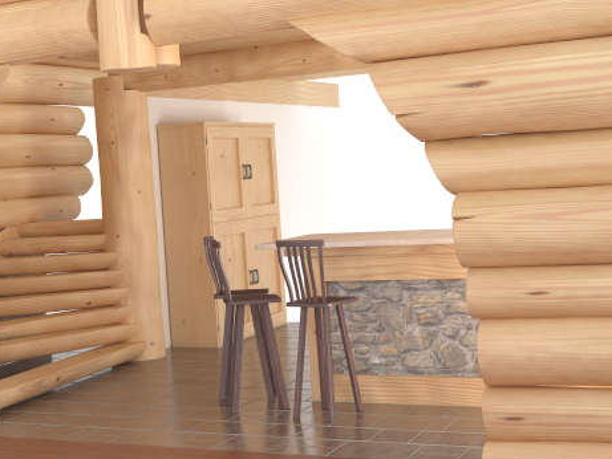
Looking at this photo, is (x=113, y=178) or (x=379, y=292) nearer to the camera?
(x=379, y=292)

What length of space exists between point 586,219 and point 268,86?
29.5ft

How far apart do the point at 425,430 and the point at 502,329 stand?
1.40 m

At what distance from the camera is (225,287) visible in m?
9.08

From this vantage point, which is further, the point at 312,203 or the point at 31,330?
the point at 312,203

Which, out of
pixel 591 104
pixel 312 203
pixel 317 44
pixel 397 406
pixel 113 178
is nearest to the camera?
pixel 591 104

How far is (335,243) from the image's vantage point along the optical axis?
908cm

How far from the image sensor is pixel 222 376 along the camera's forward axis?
9605 mm

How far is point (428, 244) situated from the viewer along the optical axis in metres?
8.90

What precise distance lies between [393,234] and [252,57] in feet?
8.48

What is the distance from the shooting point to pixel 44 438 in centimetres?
845

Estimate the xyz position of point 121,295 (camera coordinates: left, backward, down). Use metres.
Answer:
(1.87, -11.83, 0.67)

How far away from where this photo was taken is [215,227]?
41.0 feet

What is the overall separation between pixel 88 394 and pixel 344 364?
235 centimetres

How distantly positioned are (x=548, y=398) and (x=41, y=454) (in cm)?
337

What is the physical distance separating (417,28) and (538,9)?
71 cm

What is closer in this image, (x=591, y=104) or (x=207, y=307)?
(x=591, y=104)

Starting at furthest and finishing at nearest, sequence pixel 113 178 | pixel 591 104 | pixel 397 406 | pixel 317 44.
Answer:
pixel 113 178 > pixel 317 44 > pixel 397 406 > pixel 591 104

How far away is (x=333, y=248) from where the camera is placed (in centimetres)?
919

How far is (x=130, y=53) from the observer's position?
7.85 metres

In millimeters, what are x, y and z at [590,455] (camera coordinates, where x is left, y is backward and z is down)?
(-1585, -6898, 1271)

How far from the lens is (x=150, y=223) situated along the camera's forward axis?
39.4 ft

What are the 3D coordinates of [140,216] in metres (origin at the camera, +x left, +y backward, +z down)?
(1.69, -11.91, -0.13)
